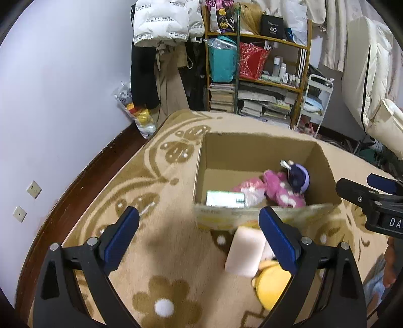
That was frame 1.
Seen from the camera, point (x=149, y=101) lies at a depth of 986 mm.
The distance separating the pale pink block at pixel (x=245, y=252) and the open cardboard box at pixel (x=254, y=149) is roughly 195 mm.
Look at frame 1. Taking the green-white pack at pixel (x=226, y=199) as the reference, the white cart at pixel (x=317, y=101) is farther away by 649 mm.
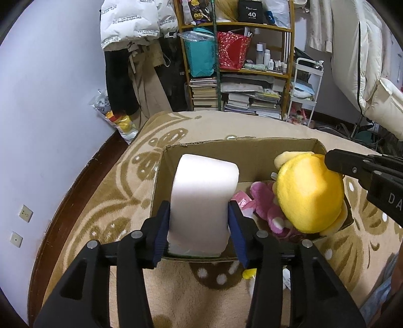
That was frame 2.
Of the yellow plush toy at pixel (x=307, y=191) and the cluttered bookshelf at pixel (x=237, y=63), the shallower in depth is the yellow plush toy.
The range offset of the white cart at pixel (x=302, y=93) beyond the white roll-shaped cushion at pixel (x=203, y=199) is 666 mm.
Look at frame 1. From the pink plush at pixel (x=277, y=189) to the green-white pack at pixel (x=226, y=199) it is 128 mm.
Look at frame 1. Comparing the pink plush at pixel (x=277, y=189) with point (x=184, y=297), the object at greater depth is the pink plush at pixel (x=277, y=189).
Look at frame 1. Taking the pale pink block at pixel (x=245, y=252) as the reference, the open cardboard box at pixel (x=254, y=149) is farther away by 96 mm.
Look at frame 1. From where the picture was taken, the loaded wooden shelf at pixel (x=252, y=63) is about 829 mm away.
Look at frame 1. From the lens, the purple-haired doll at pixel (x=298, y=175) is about 241 mm away.
